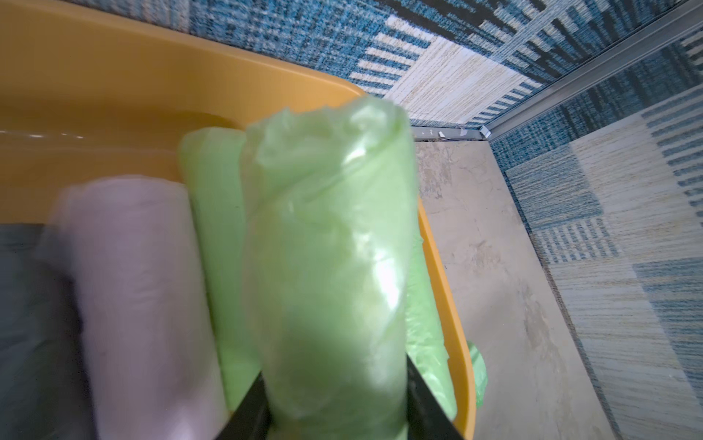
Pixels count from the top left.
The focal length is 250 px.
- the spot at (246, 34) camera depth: 16.7 cm
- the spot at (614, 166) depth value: 39.2 cm
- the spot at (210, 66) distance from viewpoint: 13.2 cm
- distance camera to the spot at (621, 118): 37.9 cm
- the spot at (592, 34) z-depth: 30.9 cm
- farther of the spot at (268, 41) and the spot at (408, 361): The spot at (268, 41)
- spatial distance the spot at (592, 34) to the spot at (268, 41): 40.5 cm
